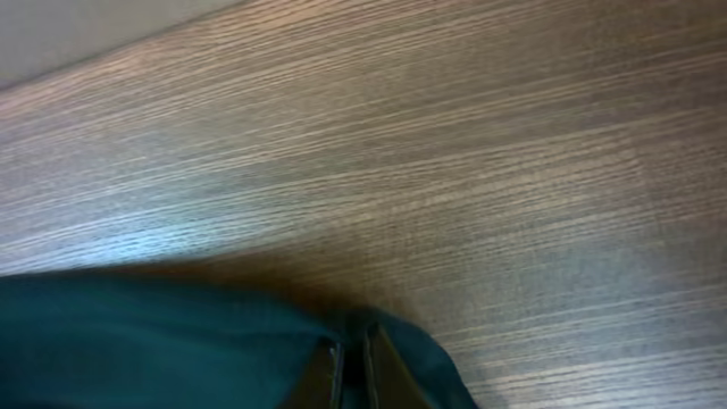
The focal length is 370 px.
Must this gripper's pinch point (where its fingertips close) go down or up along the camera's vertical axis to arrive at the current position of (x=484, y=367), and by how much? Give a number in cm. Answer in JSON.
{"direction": "down", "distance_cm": 5.2}

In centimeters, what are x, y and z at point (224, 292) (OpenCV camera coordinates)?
(-8.0, 5.2, 21.5)

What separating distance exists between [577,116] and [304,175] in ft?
0.504

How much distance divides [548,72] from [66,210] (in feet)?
0.993

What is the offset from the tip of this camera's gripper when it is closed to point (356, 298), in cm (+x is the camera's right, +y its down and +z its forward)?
(-0.2, 1.8, 11.1)

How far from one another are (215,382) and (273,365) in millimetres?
36

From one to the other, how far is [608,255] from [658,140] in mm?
66

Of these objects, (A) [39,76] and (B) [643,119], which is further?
(A) [39,76]

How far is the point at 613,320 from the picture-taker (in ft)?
0.618

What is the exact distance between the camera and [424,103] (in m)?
0.209

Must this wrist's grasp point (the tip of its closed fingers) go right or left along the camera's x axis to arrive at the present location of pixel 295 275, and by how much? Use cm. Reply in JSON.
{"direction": "left", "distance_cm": 3.7}

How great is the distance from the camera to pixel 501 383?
0.193 metres

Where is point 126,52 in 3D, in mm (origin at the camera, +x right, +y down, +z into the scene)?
(-148, -96, 232)

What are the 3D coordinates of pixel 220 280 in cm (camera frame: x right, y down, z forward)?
(-8.2, 4.5, 21.7)

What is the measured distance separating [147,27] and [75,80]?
0.068m

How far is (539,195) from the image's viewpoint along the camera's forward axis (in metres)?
0.197

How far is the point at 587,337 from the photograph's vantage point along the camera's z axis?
0.621 ft

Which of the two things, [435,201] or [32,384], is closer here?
[435,201]

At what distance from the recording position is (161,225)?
0.224 metres

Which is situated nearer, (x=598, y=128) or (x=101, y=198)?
(x=598, y=128)

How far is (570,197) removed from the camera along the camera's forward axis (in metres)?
0.195

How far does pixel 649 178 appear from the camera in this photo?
0.626ft

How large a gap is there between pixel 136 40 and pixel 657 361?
1.122 feet

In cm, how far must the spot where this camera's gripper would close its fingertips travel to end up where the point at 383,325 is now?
11.4

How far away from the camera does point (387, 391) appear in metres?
0.062
